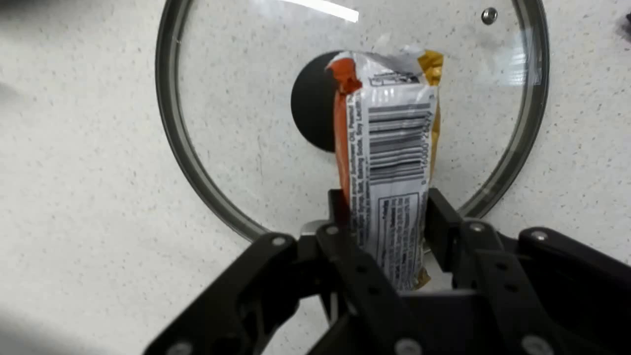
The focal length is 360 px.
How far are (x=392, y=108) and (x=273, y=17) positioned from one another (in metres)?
0.170

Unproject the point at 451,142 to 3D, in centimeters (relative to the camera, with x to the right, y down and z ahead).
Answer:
(10.3, -2.7, 27.9)

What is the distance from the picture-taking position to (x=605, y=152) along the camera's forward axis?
0.271 metres

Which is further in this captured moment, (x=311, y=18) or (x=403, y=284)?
(x=311, y=18)

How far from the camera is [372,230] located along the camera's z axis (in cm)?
15.5

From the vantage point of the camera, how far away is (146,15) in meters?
0.273

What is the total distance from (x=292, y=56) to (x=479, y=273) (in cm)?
21.9

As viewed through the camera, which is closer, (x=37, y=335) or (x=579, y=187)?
(x=579, y=187)

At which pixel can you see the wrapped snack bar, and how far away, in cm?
[394, 143], 14.1 cm

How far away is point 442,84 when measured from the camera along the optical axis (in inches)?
10.52

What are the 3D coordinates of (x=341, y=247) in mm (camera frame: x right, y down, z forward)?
(8, 22, 116)

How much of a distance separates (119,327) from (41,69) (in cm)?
24.7

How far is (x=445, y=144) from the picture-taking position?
27.9 cm

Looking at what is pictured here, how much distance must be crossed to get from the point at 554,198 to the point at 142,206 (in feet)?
1.122

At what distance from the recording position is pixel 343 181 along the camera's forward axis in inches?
6.05

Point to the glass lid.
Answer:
(268,118)

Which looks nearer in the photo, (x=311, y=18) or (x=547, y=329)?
(x=547, y=329)

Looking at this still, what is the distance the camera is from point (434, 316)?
0.294ft

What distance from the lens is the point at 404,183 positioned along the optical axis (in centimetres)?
14.8
